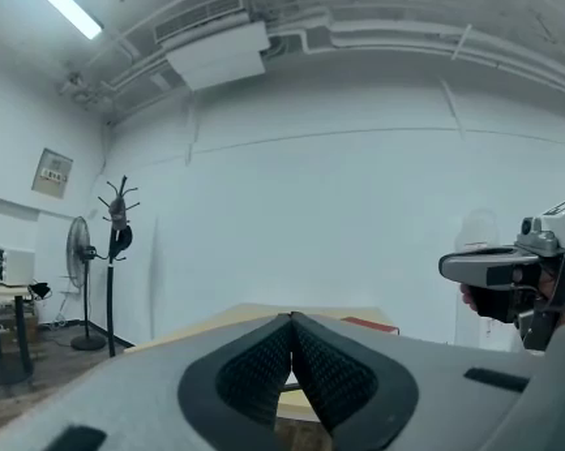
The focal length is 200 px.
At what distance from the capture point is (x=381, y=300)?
1.231 metres

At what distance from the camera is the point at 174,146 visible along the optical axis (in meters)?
1.934

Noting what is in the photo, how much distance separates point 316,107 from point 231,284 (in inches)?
66.91

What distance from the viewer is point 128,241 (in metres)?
1.435

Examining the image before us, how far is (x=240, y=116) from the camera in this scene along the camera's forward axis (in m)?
1.785

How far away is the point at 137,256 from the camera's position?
5.915 feet

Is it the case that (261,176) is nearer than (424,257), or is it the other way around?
(424,257)

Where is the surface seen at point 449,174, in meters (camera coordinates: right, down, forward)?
(1.298, -0.386, 1.230)

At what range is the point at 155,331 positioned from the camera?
1606 millimetres

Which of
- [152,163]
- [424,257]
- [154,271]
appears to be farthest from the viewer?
[152,163]

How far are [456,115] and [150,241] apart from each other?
3.154 m

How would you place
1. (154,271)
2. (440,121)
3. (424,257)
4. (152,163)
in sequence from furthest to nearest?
(152,163) > (154,271) > (440,121) > (424,257)

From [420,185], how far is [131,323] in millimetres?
3001

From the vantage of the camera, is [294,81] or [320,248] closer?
[320,248]

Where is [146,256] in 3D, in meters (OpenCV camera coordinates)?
(-1.376, 0.325, 1.770)

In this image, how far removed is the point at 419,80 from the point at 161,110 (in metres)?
3.077

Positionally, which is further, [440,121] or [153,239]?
[153,239]

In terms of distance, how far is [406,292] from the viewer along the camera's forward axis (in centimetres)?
119.6

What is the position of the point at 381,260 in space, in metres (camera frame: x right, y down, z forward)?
(0.683, 0.244, 1.274)

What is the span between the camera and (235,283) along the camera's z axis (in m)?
1.500

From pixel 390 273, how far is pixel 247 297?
1057 millimetres

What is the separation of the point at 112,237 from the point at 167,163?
3.251 ft

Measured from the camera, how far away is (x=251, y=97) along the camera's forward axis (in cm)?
180.6
